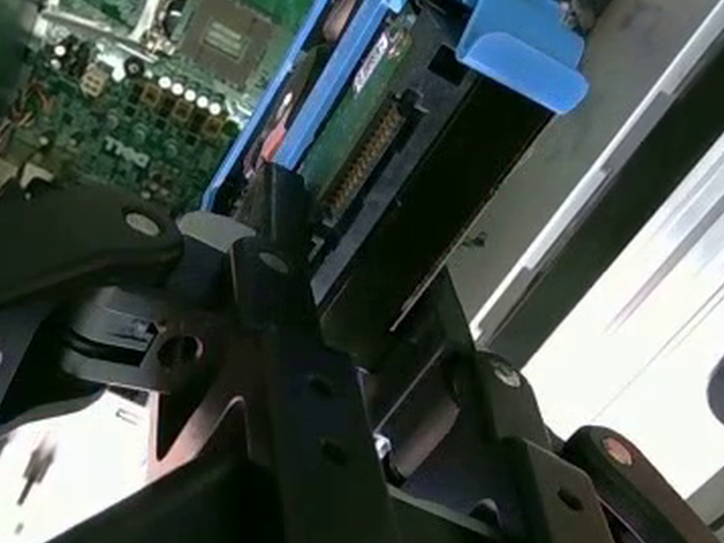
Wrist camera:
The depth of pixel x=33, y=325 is 3.6 inches.
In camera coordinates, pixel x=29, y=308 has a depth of 3.5 inches.
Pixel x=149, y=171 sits 17.6 inches from the camera.
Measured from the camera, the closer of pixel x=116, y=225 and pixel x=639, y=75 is pixel x=116, y=225.
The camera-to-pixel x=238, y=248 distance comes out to 4.9 inches.
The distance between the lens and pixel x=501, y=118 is 5.1 inches.
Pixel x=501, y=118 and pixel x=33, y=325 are 3.1 inches apart.
